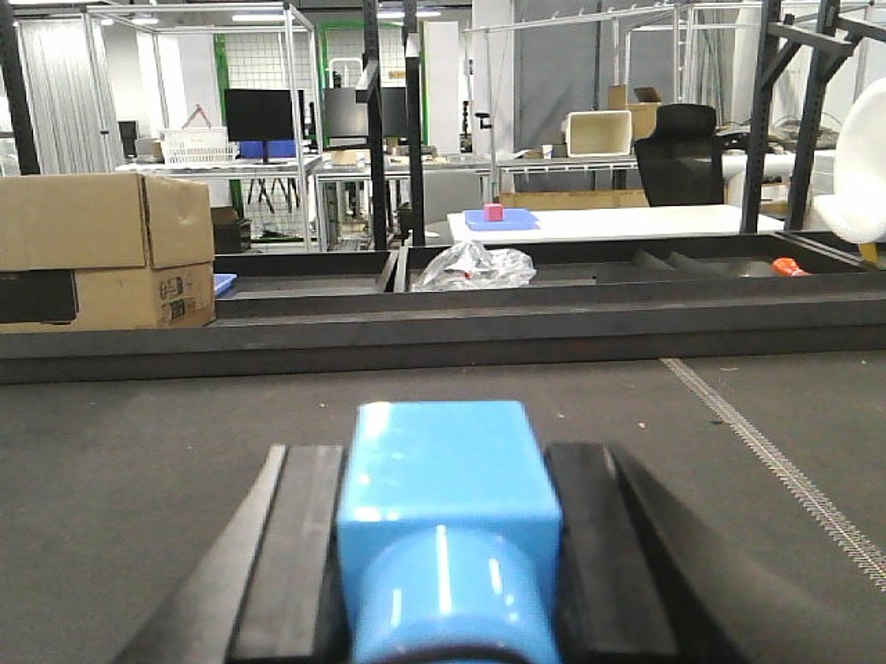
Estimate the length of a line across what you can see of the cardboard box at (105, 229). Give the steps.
Actual span ≈ 21.3 cm
Edge pixels: (104, 175), (108, 328)
Apparent span = √((108 - 104)² + (328 - 175)²) = 153 px
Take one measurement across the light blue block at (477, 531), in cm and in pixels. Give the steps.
Actual span ≈ 2.8 cm
Edge pixels: (338, 531), (559, 532)
Apparent span = √((559 - 338)² + (532 - 531)²) = 221 px
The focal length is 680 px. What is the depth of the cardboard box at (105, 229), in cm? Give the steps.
Depth = focal length · actual span / apparent span = 680 · 21.3 / 153 = 94.7 cm
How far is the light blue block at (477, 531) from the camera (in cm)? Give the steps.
Depth = focal length · actual span / apparent span = 680 · 2.8 / 221 = 8.6 cm
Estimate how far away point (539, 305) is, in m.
1.207
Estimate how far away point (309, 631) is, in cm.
7.6
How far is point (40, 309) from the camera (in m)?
0.961
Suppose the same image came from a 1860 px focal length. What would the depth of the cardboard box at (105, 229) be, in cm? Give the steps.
Depth = focal length · actual span / apparent span = 1860 · 21.3 / 153 = 258.9 cm
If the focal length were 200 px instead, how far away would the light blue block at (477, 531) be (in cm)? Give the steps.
Depth = focal length · actual span / apparent span = 200 · 2.8 / 221 = 2.5 cm
